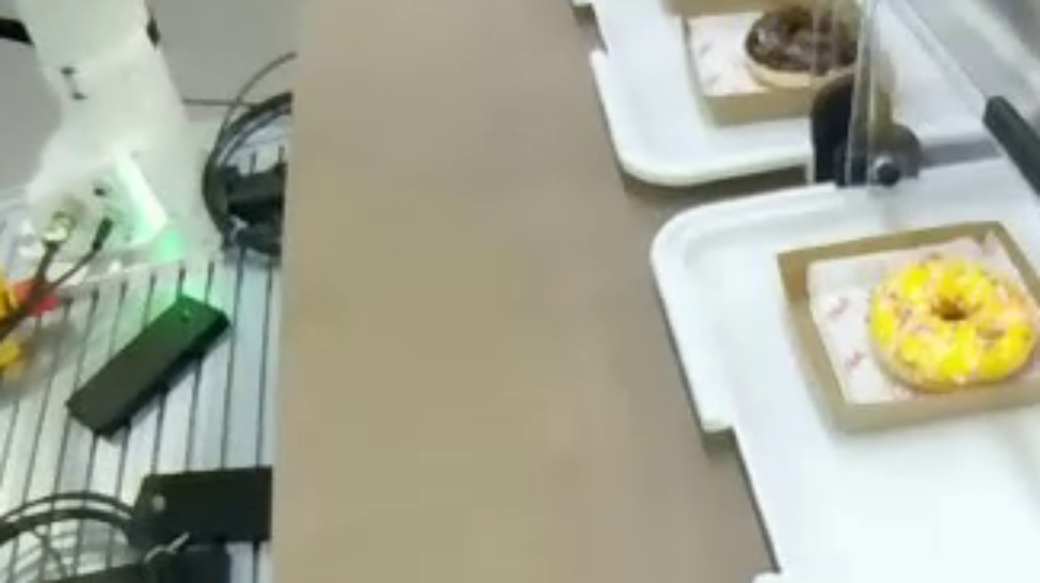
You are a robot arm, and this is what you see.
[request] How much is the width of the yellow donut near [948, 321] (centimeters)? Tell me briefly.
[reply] To grasp the yellow donut near [948, 321], the gripper must open about 9.1 cm.
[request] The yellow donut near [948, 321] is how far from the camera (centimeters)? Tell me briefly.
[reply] The camera sees the yellow donut near [948, 321] at a depth of 63.8 cm.
